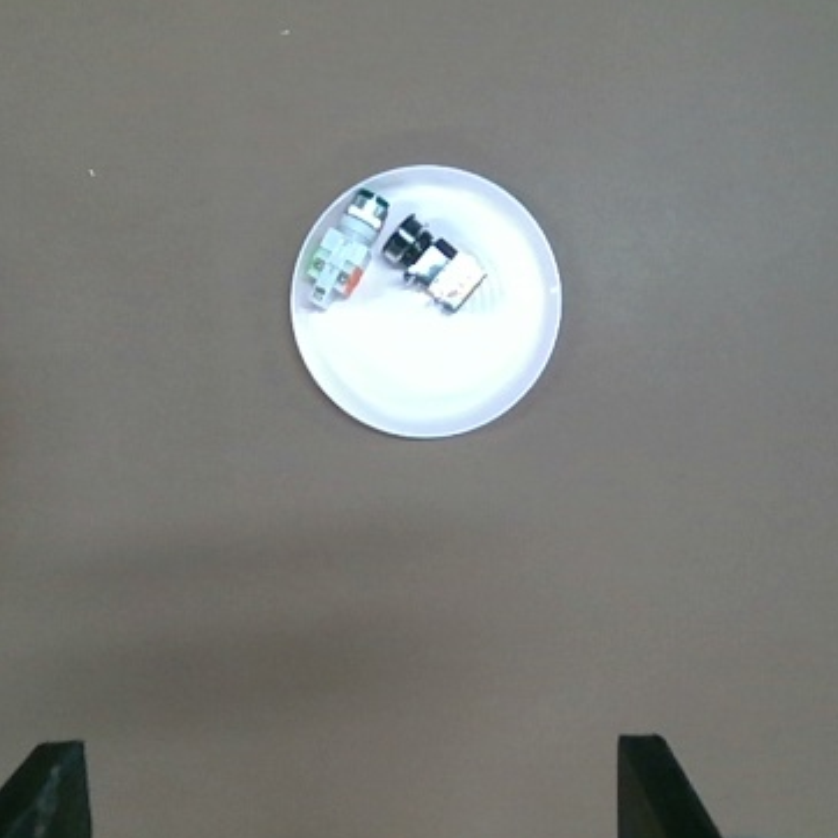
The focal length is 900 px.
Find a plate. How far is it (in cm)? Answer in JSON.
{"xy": [414, 367], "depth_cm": 62.6}
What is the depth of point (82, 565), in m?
0.648
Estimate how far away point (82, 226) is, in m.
0.632
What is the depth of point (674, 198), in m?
0.619
